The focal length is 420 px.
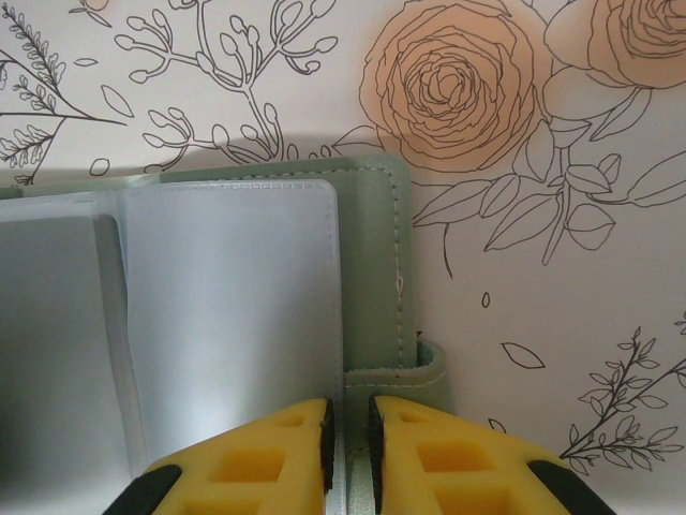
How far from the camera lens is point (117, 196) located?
0.102 meters

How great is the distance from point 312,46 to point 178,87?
0.035 meters

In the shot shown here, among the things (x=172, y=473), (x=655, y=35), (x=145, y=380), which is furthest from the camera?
(x=145, y=380)

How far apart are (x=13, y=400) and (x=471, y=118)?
0.133 metres

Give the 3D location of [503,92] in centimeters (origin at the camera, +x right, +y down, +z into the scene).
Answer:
(3.3, -3.5, 8.8)

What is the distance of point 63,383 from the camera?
10.6cm

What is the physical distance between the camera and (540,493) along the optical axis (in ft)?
0.181

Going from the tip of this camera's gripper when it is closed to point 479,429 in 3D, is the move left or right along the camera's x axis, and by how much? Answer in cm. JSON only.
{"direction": "right", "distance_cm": 2.2}

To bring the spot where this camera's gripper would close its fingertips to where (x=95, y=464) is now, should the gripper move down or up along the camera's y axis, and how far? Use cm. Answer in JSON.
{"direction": "down", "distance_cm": 1.8}

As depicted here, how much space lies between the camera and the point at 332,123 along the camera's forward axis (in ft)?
0.312

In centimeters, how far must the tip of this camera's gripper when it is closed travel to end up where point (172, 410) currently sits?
4.3

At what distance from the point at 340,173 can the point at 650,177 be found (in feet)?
0.209

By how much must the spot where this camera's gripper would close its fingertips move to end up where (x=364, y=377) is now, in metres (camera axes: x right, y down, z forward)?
(0.003, -0.010, -0.003)

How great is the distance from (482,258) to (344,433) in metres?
0.049

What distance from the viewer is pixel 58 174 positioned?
0.110 m

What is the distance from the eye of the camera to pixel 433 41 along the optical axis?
89 mm

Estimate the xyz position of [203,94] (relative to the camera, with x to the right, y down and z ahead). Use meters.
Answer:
(-0.034, -0.039, 0.100)

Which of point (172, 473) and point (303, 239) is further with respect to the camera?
point (303, 239)

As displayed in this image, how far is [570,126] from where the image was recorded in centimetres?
8.6

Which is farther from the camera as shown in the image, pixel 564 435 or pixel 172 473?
pixel 564 435

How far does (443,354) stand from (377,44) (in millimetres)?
70

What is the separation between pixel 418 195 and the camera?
93 millimetres

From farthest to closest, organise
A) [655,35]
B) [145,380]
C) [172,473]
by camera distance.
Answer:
[145,380], [655,35], [172,473]

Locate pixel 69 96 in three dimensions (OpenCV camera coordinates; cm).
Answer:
(-7.2, -4.2, 10.7)

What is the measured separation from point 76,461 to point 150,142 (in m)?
0.085

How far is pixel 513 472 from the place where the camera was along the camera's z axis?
0.060 metres
